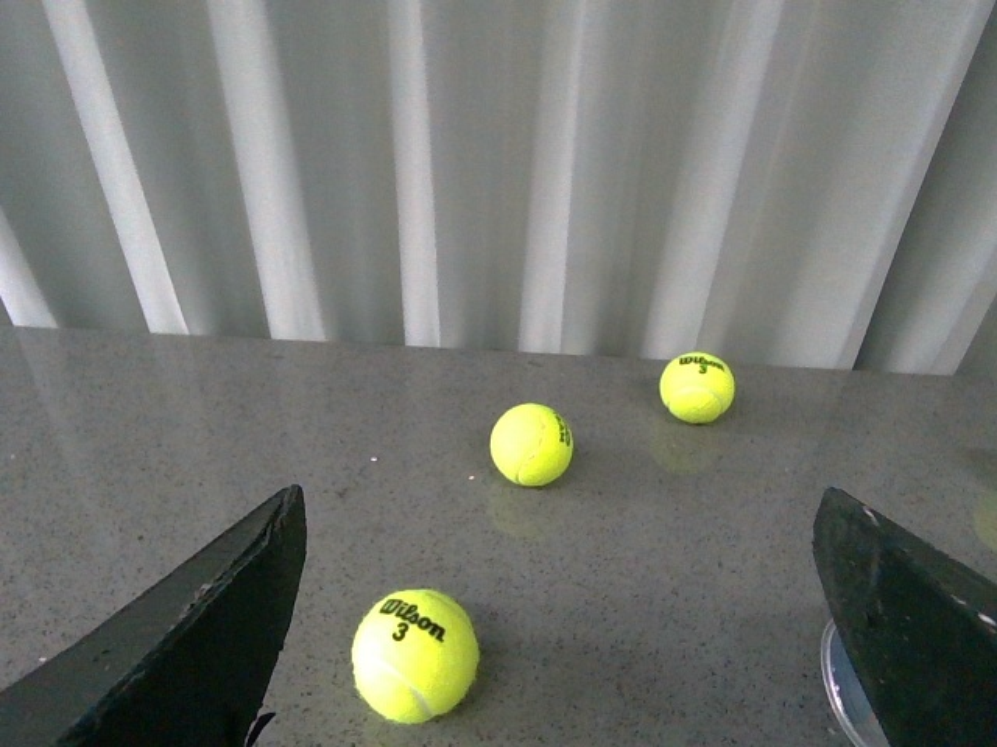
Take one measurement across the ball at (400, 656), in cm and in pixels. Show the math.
Physical size ≈ 6.6 cm
Endpoints: (352, 656), (479, 656)
Apparent size = 479 − 352 = 127 px
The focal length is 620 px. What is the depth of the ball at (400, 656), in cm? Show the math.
Depth = focal length × physical size / apparent size = 620 × 6.6 / 127 = 32.2 cm
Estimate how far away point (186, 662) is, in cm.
6.8
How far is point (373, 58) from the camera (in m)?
0.57
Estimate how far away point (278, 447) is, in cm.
54.1
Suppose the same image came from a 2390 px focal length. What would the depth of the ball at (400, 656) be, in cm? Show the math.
Depth = focal length × physical size / apparent size = 2390 × 6.6 / 127 = 124.2 cm
